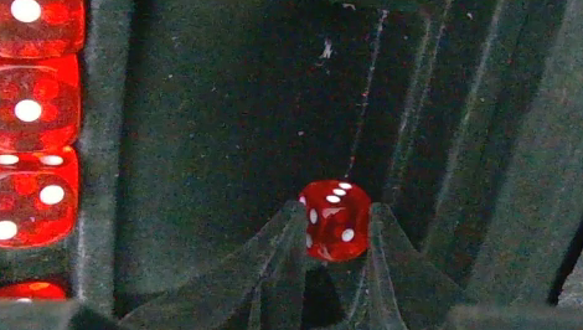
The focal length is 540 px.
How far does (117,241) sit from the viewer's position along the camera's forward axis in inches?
5.21

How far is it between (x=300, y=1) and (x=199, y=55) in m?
0.028

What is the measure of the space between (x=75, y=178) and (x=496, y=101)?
0.307 ft

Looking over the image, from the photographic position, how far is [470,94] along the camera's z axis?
124 mm

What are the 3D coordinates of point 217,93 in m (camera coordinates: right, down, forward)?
(-0.017, -0.017, 0.133)

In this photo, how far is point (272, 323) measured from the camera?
7.9cm

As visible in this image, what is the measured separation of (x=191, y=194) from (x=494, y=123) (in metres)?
0.078

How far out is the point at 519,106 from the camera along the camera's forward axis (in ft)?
0.389

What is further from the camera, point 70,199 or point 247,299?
point 70,199

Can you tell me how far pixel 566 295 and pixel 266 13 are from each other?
0.360ft

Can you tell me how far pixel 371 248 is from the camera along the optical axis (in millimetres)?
107

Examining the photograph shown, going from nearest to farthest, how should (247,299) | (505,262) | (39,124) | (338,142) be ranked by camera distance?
(247,299)
(39,124)
(505,262)
(338,142)

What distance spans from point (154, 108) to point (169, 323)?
92mm

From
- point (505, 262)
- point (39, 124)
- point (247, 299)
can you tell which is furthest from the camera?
point (505, 262)

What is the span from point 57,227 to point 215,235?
0.151 feet

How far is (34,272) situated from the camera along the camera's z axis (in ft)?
0.434

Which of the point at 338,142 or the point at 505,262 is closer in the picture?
the point at 505,262

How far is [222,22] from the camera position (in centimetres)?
12.5

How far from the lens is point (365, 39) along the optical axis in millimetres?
143

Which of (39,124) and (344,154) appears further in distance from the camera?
(344,154)

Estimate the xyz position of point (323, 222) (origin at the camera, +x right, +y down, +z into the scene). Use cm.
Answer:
(0.8, 1.4, 13.5)

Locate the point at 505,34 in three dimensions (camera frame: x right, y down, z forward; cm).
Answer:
(4.9, -3.0, 11.6)

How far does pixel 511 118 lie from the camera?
0.395 feet
